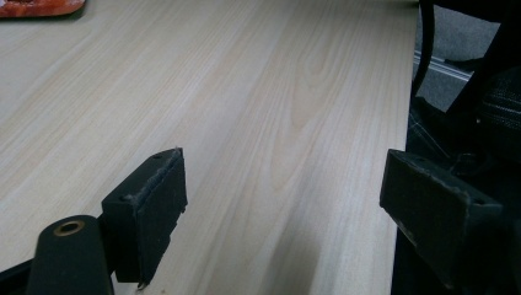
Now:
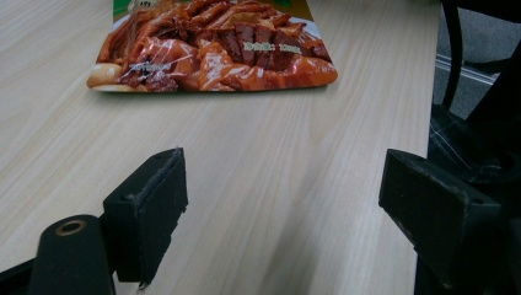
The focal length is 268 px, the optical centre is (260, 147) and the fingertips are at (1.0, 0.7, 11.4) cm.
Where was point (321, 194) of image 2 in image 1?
[303, 180]
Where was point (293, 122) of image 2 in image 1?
[274, 109]
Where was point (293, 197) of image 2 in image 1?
[275, 183]
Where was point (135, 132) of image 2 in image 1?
[114, 119]
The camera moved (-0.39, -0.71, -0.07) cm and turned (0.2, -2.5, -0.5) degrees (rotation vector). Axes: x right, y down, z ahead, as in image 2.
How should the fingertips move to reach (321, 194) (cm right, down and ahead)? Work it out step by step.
Same point in image 1: (303, 180)
Lens distortion: small
With the camera's turn undone = (303, 180) rotated by (-0.2, 2.5, 0.5) degrees = (315, 182)
Shift in y = 182 - 194 = -12 px
Pixels from centre = 182 - 147 = 35 px
Depth = (focal length * move down - pixels from centre * move ahead) / shift = (268 * (-0.71) - 35 * (-0.07)) / (-12) = (-190.28 - (-2.45)) / (-12) = -187.83 / (-12) = 15.7 cm
Right of the camera = (x - centre x) * depth / focal length = (321 - 260) * 15.7 / 268 = 3.6 cm
Down from the camera = (y - centre y) * depth / focal length = (194 - 147) * 15.7 / 268 = 2.8 cm
From the fingertips = (right, down, depth) - fingertips = (3.6, 2.8, 15.7) - (1.0, 0.7, 11.4) = (2.6, 2.1, 4.3) cm
Is that point where the fingertips would close? no
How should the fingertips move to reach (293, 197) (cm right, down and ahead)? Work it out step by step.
Same point in image 1: (275, 183)
Lens distortion: small
With the camera's turn undone = (275, 183) rotated by (-0.2, 2.5, 0.5) degrees = (286, 184)
Shift in y = 184 - 197 = -13 px
Pixels from centre = 184 - 147 = 37 px
Depth = (focal length * move down - pixels from centre * move ahead) / shift = (268 * (-0.71) - 37 * (-0.07)) / (-13) = (-190.28 - (-2.59)) / (-13) = -187.69 / (-13) = 14.4 cm
Right of the camera = (x - centre x) * depth / focal length = (293 - 260) * 14.4 / 268 = 1.8 cm
Down from the camera = (y - centre y) * depth / focal length = (197 - 147) * 14.4 / 268 = 2.7 cm
From the fingertips = (right, down, depth) - fingertips = (1.8, 2.7, 14.4) - (1.0, 0.7, 11.4) = (0.8, 2.0, 3.0) cm
Is that point where the fingertips would close? no
